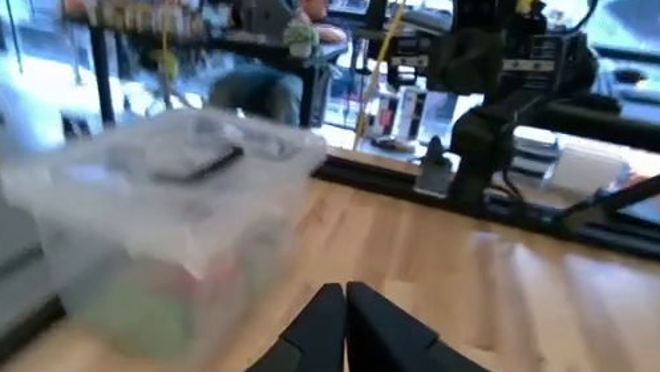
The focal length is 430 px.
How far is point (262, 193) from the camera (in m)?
0.354
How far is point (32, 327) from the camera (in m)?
0.397
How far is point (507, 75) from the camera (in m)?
0.472
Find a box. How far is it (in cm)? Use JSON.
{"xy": [164, 219], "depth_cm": 30.3}
